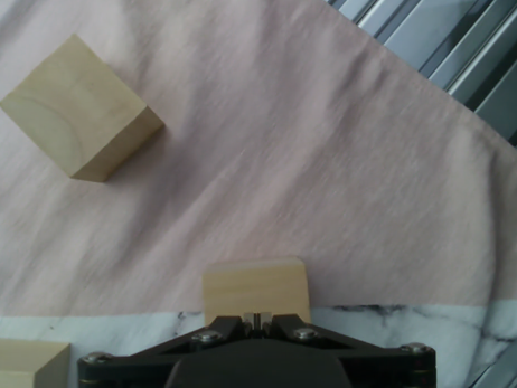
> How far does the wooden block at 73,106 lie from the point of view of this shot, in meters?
0.286
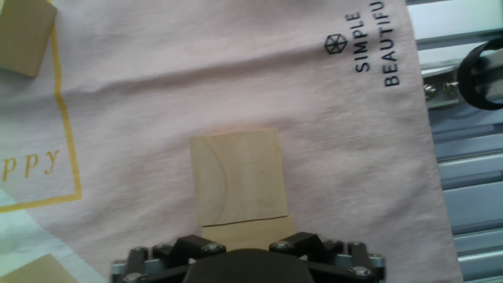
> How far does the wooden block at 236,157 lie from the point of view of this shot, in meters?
0.235
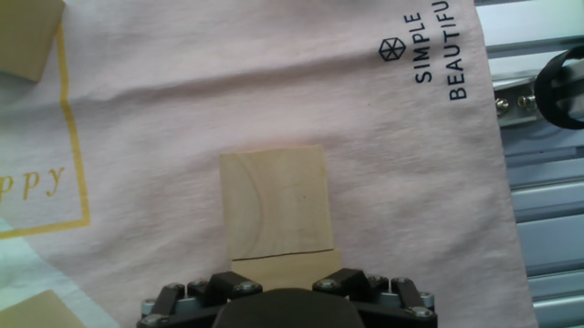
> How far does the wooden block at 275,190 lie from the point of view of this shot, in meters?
0.231
